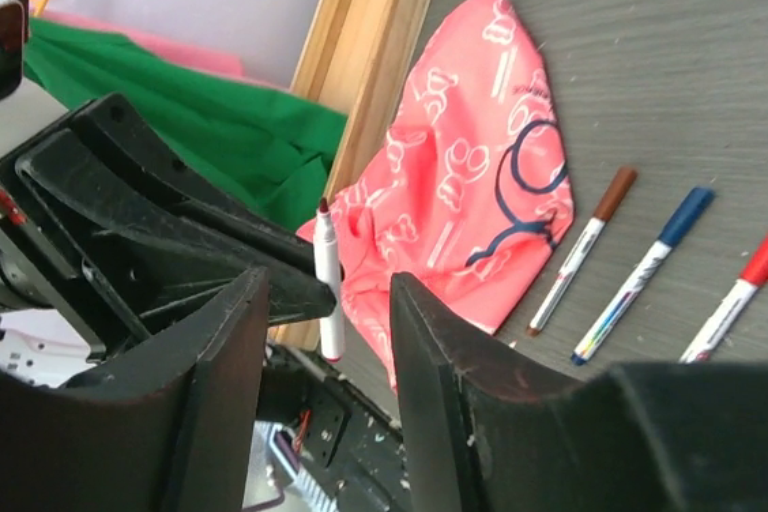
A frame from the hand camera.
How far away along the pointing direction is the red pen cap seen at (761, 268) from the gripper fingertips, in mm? 82 mm
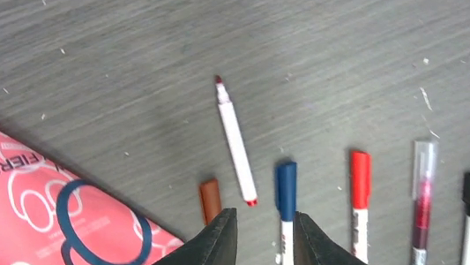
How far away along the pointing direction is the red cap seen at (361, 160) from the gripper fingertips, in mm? 76 mm
